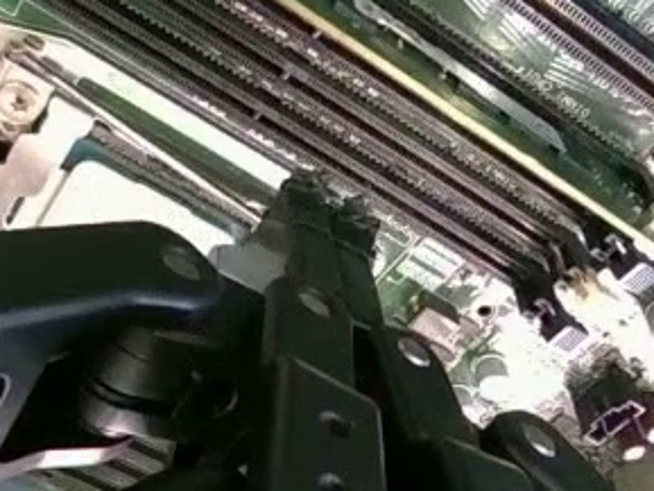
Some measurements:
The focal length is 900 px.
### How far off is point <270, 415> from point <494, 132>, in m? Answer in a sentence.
Point <270, 415> lies at a distance from point <494, 132> of about 0.080 meters.

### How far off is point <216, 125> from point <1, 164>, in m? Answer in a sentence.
Point <216, 125> lies at a distance from point <1, 164> of about 0.046 meters.

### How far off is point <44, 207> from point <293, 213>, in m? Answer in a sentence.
Point <44, 207> lies at a distance from point <293, 213> of about 0.068 meters.

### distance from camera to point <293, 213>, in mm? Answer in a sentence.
Point <293, 213> is at a depth of 146 millimeters.

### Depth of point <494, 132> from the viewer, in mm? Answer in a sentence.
Looking through the camera, point <494, 132> is about 152 millimeters away.

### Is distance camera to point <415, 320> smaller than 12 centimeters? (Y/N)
N

